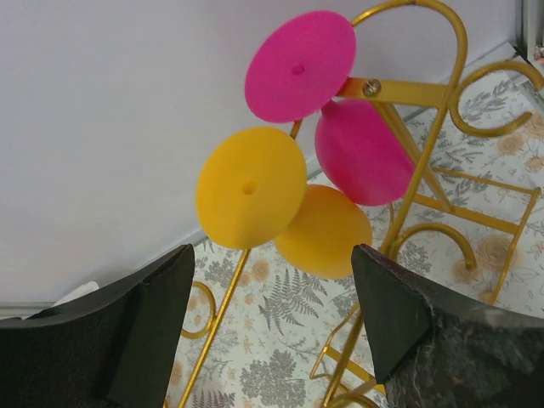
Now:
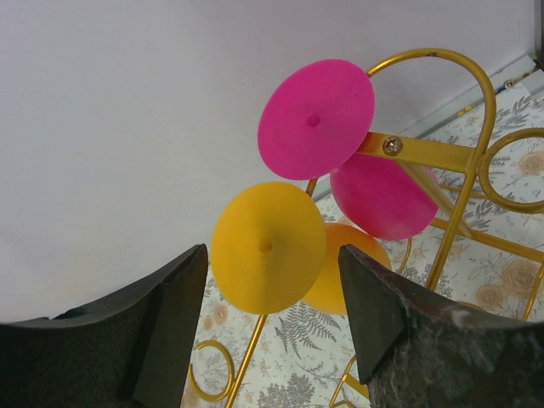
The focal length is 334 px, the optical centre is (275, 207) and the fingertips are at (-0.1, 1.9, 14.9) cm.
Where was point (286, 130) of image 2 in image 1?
[272, 79]
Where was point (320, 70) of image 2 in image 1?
[305, 21]
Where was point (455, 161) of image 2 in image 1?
[428, 98]
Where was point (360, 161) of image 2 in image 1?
[343, 116]
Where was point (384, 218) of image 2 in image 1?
[365, 181]
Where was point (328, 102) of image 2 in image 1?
[312, 51]
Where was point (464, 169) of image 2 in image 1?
[436, 104]
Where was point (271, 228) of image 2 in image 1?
[254, 170]
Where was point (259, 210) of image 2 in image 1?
[243, 153]
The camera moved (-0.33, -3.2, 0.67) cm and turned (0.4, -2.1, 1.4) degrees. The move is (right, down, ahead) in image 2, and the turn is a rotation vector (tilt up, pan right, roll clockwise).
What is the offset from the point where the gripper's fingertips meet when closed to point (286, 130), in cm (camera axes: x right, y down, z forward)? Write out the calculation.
Match in image 1: (272, 79)
Lens distortion: small
Corrected for the turn = (272, 79) rotated by (-0.4, 2.1, -1.4) degrees = (281, 82)
Shift in y = 82 - 130 = -48 px
Pixels from centre = 82 - 207 = -125 px
Depth = (focal length * move down - pixels from centre * move ahead) / shift = (334 * (-3.2) - (-125) * 0.67) / (-48) = (-1068.8 - (-83.75)) / (-48) = -985.05 / (-48) = 20.5 cm
Right of the camera = (x - centre x) * depth / focal length = (286 - 275) * 20.5 / 334 = 0.7 cm
Down from the camera = (y - centre y) * depth / focal length = (130 - 207) * 20.5 / 334 = -4.7 cm
Offset = (right, down, depth) - fingertips = (0.7, -4.7, 20.5) - (-0.1, 1.9, 14.9) = (0.8, -6.6, 5.6) cm
Would closing now pinch that exact spot? no
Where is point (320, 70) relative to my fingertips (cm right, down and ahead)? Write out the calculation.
Match in image 1: (305, 21)
Lens distortion: small
Corrected for the turn = (305, 21) rotated by (-0.4, 2.1, -1.4) degrees = (313, 23)
Shift in y = 23 - 70 = -47 px
Pixels from centre = 23 - 207 = -184 px
Depth = (focal length * move down - pixels from centre * move ahead) / shift = (334 * (-3.2) - (-184) * 0.67) / (-47) = (-1068.8 - (-123.28)) / (-47) = -945.52 / (-47) = 20.1 cm
Right of the camera ~ 2.7 cm
Down from the camera ~ -8.4 cm
Offset = (right, down, depth) - fingertips = (2.7, -8.4, 20.1) - (-0.1, 1.9, 14.9) = (2.8, -10.3, 5.2) cm
Would closing now pinch that exact spot? no
